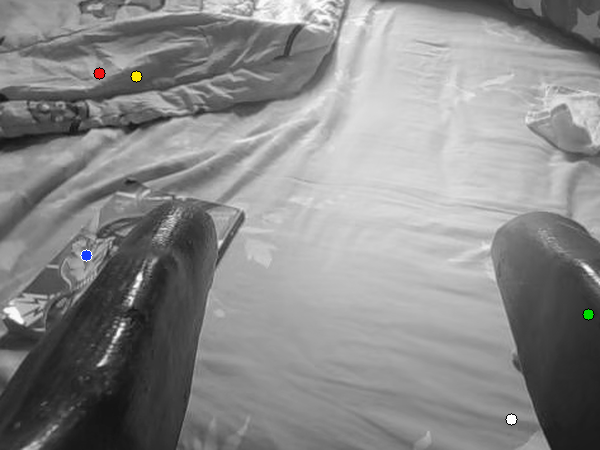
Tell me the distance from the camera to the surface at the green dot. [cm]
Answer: 6.9
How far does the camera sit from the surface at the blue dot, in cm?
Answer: 51.8
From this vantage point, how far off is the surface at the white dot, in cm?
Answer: 39.3
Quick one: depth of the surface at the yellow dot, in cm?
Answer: 73.4
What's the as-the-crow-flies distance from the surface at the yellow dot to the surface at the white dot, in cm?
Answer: 64.0
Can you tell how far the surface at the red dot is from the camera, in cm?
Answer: 72.9
